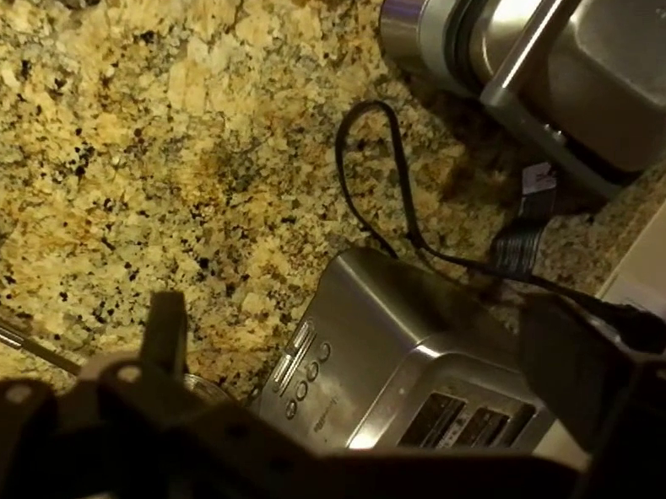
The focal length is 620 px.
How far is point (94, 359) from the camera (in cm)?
64.6
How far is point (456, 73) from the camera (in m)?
0.517
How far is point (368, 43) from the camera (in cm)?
58.0
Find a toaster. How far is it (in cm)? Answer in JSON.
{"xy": [396, 376], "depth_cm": 50.8}
